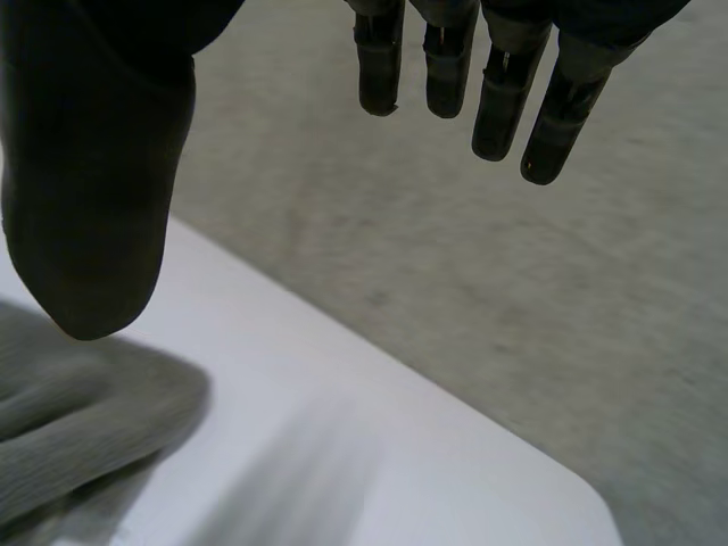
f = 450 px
- the surface at (411, 213) → the surface at (514, 203) length: 14.7 centimetres
- depth at the surface at (411, 213): 67.2 centimetres
- depth of the surface at (529, 415): 67.5 centimetres
- the surface at (576, 347) depth from viewpoint: 63.6 centimetres
- the surface at (514, 203) z-depth: 62.5 centimetres
- distance the surface at (576, 347) to the surface at (529, 415): 12.8 centimetres
- the surface at (609, 365) depth from viewpoint: 62.7 centimetres
